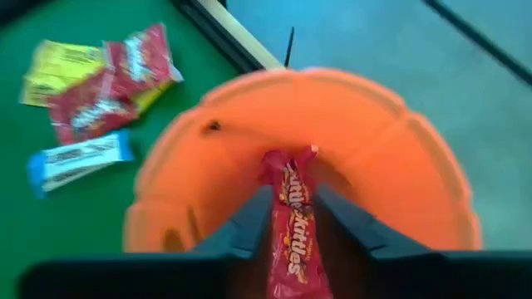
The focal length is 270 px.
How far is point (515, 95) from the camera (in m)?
1.285
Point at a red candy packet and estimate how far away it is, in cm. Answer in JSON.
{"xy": [298, 277], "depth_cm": 22.5}
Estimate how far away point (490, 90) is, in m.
1.288
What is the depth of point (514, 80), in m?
1.307
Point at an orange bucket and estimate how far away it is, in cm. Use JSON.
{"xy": [386, 163], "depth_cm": 19.3}
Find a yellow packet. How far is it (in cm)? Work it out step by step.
Position in the image: (61, 59)
Endpoints: (33, 56), (103, 61)
Size in the image = √((103 − 33)² + (61 − 56)²) = 70 px
Actual size ≈ 8.0 cm
Depth = focal length × actual size ÷ size in the image = 270 × 8.0 ÷ 70 = 30.9 cm
